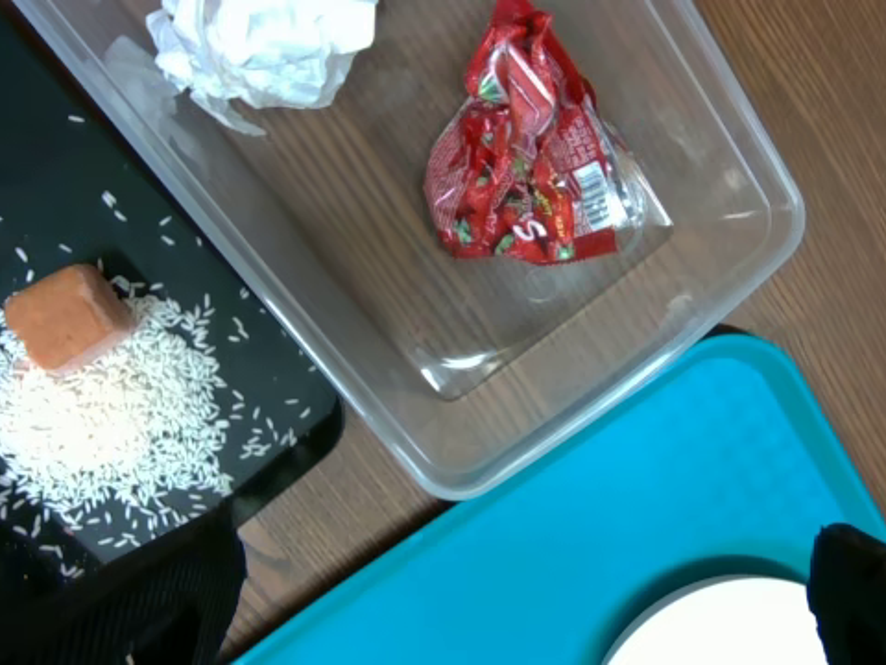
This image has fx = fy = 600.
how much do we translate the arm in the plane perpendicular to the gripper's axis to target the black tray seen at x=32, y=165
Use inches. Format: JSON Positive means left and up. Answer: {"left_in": 8.9, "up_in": 0.9}
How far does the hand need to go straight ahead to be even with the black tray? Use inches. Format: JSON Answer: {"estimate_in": 8.1}
